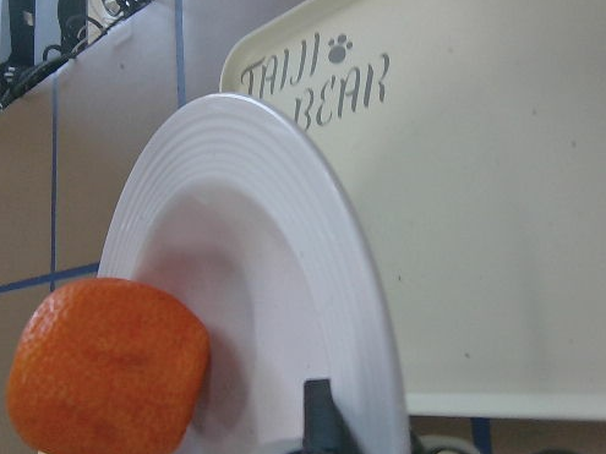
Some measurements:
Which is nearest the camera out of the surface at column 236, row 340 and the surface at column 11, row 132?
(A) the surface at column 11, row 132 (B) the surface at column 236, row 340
B
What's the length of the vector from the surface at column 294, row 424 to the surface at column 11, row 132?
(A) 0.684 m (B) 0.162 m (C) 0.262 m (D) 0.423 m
A
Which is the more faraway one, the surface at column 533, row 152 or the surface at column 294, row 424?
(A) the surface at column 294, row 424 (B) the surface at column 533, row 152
B
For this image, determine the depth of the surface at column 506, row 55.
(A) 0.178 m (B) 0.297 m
B
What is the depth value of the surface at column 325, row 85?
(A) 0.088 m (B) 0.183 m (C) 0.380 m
C
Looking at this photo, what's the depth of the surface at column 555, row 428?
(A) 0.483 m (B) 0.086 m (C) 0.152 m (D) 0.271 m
D
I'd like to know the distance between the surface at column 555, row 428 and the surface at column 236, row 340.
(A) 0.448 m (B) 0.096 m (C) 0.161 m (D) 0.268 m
C
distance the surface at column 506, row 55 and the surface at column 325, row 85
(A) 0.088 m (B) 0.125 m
B
